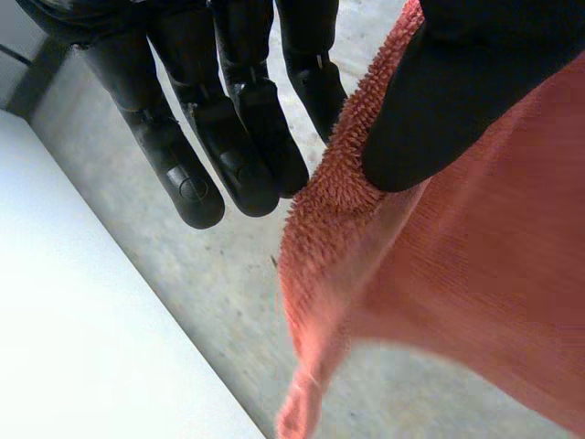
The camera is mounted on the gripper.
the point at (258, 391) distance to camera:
57.4cm.
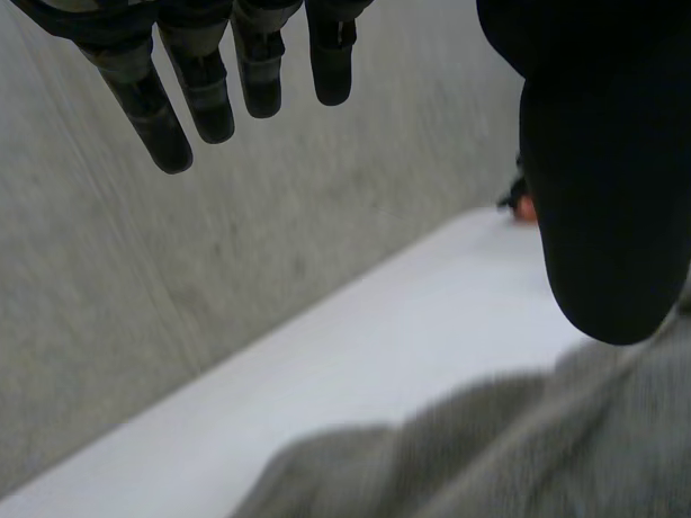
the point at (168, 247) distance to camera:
59.7cm.
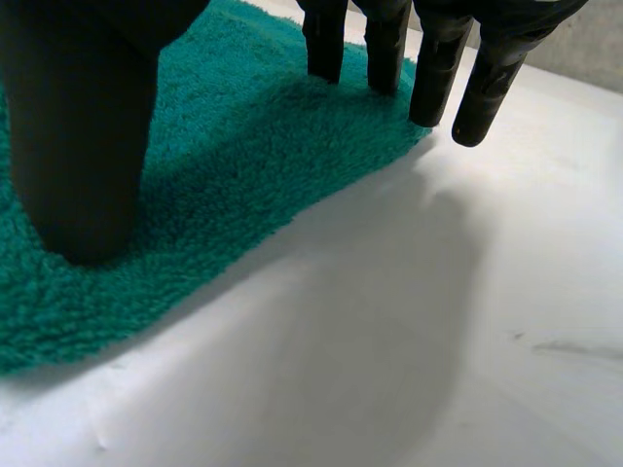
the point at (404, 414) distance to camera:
9.5cm.
